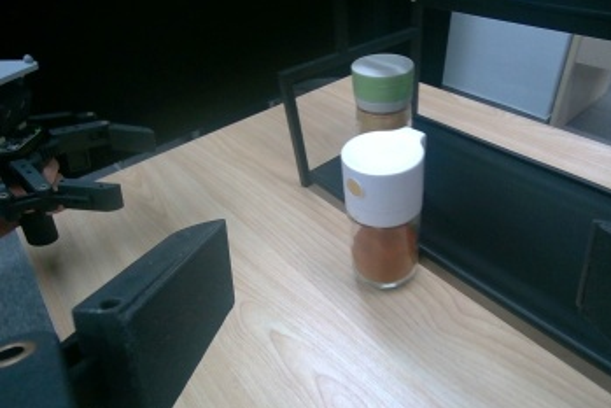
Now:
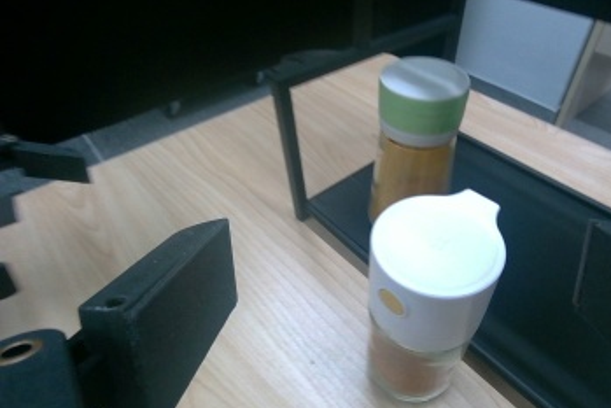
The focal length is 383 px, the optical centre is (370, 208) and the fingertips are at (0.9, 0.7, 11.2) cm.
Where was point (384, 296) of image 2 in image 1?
[349, 185]
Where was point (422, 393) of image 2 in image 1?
[390, 278]
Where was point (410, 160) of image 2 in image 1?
[378, 123]
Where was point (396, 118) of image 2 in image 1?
[364, 92]
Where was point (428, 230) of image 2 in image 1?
[378, 146]
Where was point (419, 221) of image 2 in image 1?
[373, 143]
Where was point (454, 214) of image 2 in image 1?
[395, 139]
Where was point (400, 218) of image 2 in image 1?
[360, 142]
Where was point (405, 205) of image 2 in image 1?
[363, 137]
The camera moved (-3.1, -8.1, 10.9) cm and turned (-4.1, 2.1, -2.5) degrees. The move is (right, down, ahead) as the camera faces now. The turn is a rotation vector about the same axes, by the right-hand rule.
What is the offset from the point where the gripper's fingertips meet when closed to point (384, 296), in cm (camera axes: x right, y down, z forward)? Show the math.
Match in image 1: (349, 185)
Lens distortion: small
Without the rotation = (349, 185) rotated by (4.1, -2.1, 2.5) degrees = (336, 156)
Shift in y = 156 - 296 = -140 px
Pixels from centre = 156 - 208 = -52 px
Depth = (focal length × move down - pixels from centre × move ahead) / shift = (383 × (-8.1) - (-52) × 10.9) / (-140) = (-3102.3 - (-566.8)) / (-140) = -2535.5 / (-140) = 18.1 cm
Right of the camera = (x - centre x) × depth / focal length = (384 - 370) × 18.1 / 383 = 0.7 cm
Down from the camera = (y - centre y) × depth / focal length = (296 - 208) × 18.1 / 383 = 4.2 cm
From the fingertips = (right, down, depth) - fingertips = (0.7, 4.2, 18.1) - (0.9, 0.7, 11.2) = (-0.2, 3.5, 6.9) cm
Would the fingertips close on that exact spot? no
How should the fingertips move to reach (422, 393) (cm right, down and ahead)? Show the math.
Match in image 1: (390, 278)
Lens distortion: small
Without the rotation = (390, 278) rotated by (4.1, -2.1, 2.5) degrees = (373, 250)
Shift in y = 250 - 393 = -143 px
Pixels from centre = 250 - 208 = 42 px
Depth = (focal length × move down - pixels from centre × move ahead) / shift = (383 × (-8.1) - 42 × 10.9) / (-143) = (-3102.3 - 457.8) / (-143) = -3560.1 / (-143) = 24.9 cm
Right of the camera = (x - centre x) × depth / focal length = (422 - 370) × 24.9 / 383 = 3.4 cm
Down from the camera = (y - centre y) × depth / focal length = (393 - 208) × 24.9 / 383 = 12.0 cm
From the fingertips = (right, down, depth) - fingertips = (3.4, 12.0, 24.9) - (0.9, 0.7, 11.2) = (2.5, 11.3, 13.7) cm
Would the fingertips close on that exact spot? no
